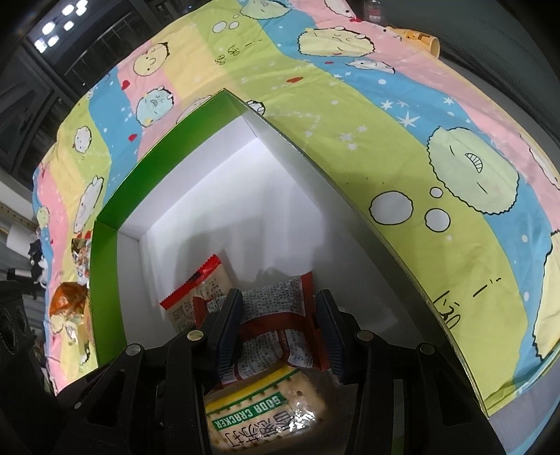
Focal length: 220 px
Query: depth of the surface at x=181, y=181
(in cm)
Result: Around 21.0 centimeters.
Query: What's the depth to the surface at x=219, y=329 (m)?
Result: Around 0.082 meters.
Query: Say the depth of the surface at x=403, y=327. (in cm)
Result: Around 11.0 centimeters.
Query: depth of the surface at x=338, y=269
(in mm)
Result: Around 141 millimeters.
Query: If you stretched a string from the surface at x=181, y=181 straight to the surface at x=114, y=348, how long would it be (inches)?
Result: Around 7.0 inches.
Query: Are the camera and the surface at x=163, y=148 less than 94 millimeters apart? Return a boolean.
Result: False
